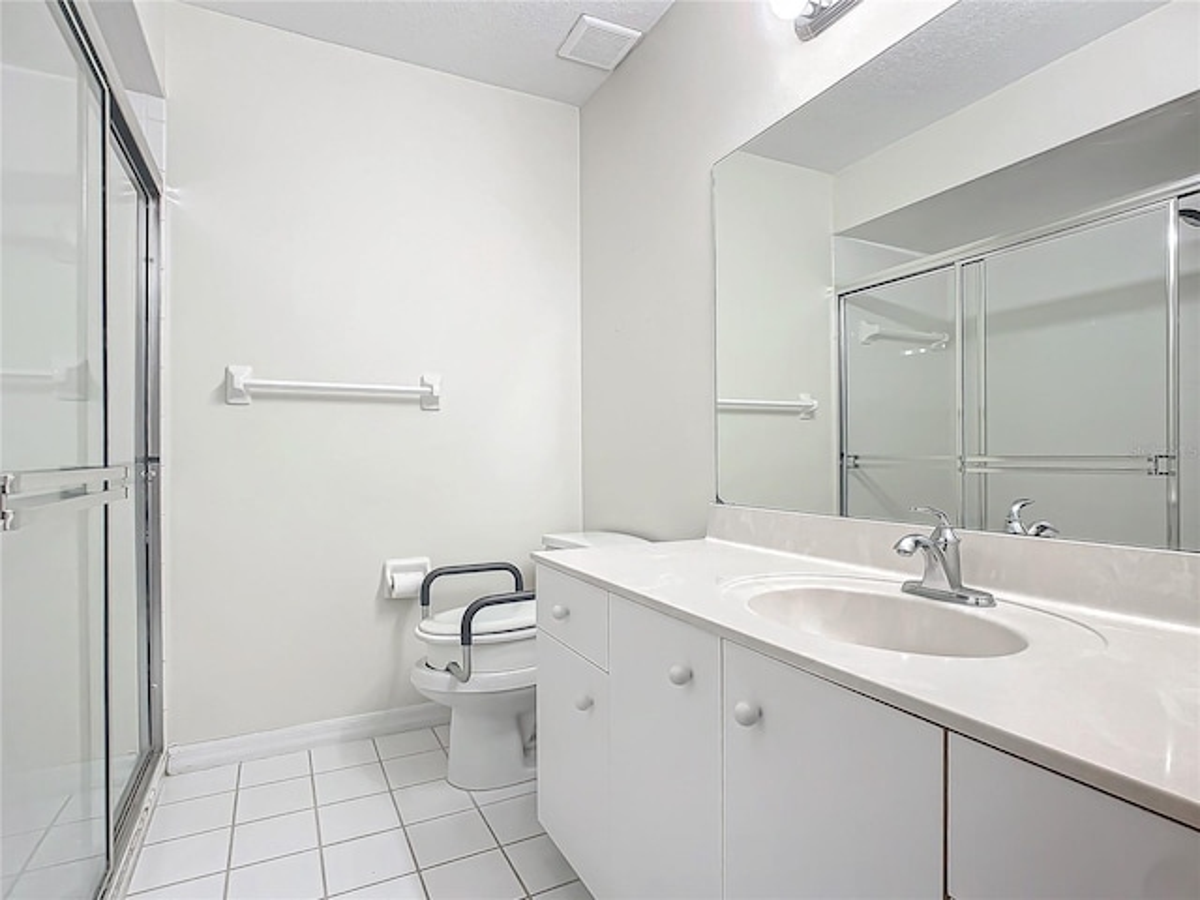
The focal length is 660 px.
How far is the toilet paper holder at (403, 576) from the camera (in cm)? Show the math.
Endpoints: (382, 567), (431, 567)
True size ~ 16.5 cm
Size in the image = 431 - 382 = 49 px
Distance = focal length * true size / size in the image = 660 * 16.5 / 49 = 222.2 cm
